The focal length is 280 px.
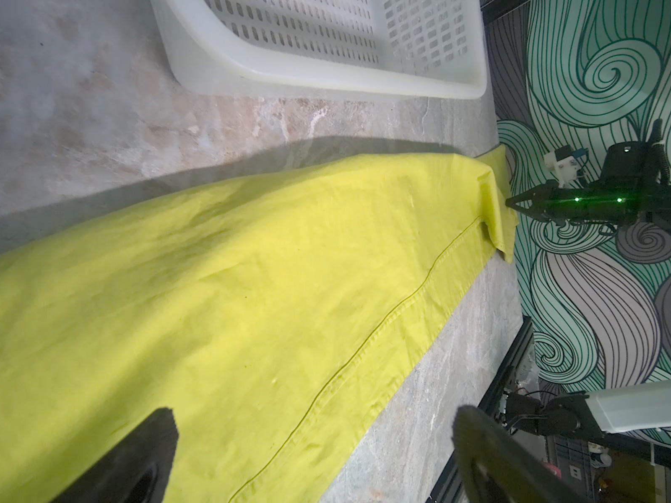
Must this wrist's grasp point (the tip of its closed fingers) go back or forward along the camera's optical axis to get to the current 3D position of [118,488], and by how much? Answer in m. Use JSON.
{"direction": "back", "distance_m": 0.033}

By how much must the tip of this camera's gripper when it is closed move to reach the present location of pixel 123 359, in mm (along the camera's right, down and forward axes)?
(-111, 5, 53)

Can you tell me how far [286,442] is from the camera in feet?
0.776

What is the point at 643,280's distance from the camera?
666 mm

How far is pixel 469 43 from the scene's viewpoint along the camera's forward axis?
12.86 inches

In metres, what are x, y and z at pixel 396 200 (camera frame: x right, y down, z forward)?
(0.073, -0.057, 0.352)

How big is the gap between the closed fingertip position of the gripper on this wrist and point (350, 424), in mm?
233

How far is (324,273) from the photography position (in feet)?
0.894

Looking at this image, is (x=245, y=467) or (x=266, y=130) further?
(x=266, y=130)

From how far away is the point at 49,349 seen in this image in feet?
0.417

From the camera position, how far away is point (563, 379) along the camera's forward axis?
815 mm

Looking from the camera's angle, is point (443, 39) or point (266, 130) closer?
point (266, 130)

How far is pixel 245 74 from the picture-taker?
0.129 metres

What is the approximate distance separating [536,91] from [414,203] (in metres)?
0.548

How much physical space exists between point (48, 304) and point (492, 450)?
19.5 cm

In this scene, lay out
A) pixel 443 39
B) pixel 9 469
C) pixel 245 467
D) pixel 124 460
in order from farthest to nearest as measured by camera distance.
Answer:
pixel 443 39
pixel 245 467
pixel 9 469
pixel 124 460

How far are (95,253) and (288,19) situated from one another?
0.254m

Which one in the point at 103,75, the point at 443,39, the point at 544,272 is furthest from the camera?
the point at 544,272

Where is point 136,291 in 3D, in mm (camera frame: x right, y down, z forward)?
(-116, 22, 155)

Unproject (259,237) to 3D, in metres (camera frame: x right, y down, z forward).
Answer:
(-0.059, -0.010, 0.212)

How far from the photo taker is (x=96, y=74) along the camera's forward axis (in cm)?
16.2

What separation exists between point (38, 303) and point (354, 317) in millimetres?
246

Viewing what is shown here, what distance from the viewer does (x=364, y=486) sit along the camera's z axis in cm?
31.7

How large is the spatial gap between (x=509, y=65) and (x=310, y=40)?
63.3cm

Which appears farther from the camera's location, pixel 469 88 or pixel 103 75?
pixel 469 88

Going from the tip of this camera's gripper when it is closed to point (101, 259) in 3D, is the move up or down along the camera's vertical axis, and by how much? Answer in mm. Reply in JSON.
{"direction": "up", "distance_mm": 48}

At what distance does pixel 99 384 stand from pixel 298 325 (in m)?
0.145
